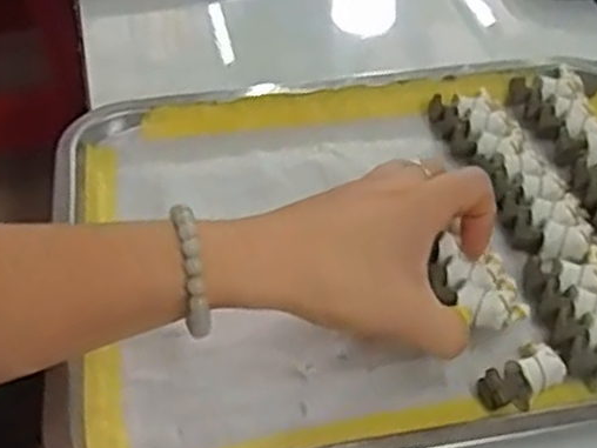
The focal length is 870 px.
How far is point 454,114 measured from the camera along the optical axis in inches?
20.42

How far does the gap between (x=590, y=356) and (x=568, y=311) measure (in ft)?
0.091

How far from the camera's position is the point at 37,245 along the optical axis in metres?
0.351

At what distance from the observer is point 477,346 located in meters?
0.409

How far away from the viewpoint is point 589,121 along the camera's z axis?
0.502 m

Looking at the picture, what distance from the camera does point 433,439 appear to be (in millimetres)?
366

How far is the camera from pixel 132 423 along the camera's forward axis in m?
0.391

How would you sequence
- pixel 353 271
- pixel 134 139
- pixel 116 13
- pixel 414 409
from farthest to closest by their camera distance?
pixel 116 13 → pixel 134 139 → pixel 414 409 → pixel 353 271

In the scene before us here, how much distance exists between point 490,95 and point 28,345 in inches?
12.45

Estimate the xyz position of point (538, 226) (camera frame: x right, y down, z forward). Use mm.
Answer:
(125, 1, 443)

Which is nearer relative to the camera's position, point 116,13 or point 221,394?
point 221,394

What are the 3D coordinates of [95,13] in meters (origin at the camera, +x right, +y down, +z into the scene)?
(-0.155, -0.162, 0.680)

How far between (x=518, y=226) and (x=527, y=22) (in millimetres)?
257

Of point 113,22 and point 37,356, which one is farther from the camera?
point 113,22

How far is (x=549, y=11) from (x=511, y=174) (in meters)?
0.223

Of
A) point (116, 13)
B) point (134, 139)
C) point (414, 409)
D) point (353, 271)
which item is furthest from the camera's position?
point (116, 13)

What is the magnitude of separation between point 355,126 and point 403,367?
0.183m

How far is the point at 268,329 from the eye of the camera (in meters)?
0.416

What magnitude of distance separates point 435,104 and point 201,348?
21.9 cm

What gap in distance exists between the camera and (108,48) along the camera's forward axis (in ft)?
2.362

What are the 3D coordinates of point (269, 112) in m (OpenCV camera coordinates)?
(-0.017, -0.068, 0.534)

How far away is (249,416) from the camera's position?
1.295ft
